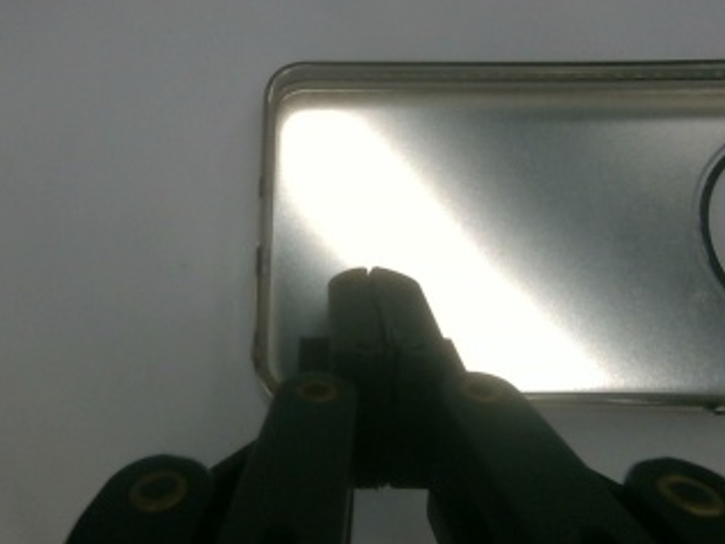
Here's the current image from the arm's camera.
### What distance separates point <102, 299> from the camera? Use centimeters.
11.2

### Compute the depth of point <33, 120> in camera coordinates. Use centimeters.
11.9

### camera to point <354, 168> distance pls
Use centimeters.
12.3

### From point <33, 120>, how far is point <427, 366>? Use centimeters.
11.5

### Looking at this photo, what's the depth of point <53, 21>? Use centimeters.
12.4

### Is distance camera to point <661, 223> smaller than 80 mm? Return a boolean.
false

